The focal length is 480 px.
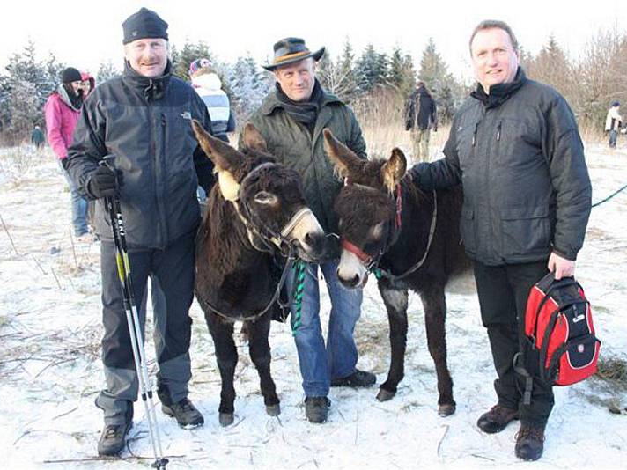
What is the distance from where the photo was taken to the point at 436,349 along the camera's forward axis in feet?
10.8

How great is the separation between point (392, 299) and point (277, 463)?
1.32 meters

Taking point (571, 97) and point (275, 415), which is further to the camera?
point (571, 97)

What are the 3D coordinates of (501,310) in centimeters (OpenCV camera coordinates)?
(117, 47, 298)

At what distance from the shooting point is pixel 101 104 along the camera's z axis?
8.94 feet

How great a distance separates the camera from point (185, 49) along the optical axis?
3930 cm

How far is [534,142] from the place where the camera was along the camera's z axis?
255cm

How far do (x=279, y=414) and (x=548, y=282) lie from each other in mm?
1934

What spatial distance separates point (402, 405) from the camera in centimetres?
340

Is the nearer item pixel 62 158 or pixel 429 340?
pixel 429 340

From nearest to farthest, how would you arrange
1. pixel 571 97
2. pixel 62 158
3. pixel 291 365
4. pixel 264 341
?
pixel 264 341, pixel 291 365, pixel 62 158, pixel 571 97

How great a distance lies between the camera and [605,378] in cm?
356

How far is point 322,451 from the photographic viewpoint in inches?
115

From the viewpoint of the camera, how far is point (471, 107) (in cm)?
292

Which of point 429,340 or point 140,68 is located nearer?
point 140,68

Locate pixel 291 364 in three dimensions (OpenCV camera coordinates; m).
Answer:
(-0.18, 1.08, 4.01)

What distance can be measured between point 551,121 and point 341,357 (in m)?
2.19

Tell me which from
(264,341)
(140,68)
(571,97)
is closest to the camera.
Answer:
(140,68)

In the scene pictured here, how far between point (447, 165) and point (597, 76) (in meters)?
23.5

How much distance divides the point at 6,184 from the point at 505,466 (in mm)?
13835

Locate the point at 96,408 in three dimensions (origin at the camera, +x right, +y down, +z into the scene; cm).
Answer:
(-149, 119, 334)

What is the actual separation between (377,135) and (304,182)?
30.7 feet

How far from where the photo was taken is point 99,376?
378 centimetres
